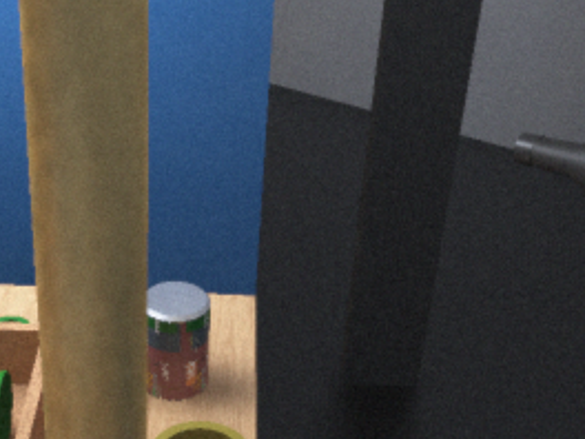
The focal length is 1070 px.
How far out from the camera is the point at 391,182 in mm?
2323

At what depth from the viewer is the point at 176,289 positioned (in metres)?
1.116

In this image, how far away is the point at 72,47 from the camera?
19.77 inches

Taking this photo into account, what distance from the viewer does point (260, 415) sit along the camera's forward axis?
245.3cm

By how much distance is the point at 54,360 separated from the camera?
59.7cm
